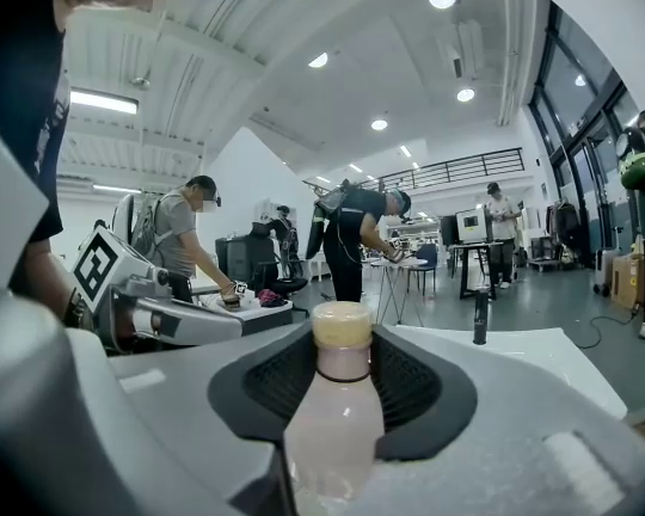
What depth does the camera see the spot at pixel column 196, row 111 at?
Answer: approx. 63.0 in
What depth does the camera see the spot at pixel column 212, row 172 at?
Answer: approx. 94.7 in
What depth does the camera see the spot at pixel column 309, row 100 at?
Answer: approx. 168.8 in
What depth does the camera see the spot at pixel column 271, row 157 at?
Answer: approx. 148.3 in
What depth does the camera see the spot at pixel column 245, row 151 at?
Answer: approx. 122.4 in
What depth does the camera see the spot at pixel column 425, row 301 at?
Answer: approx. 86.9 in
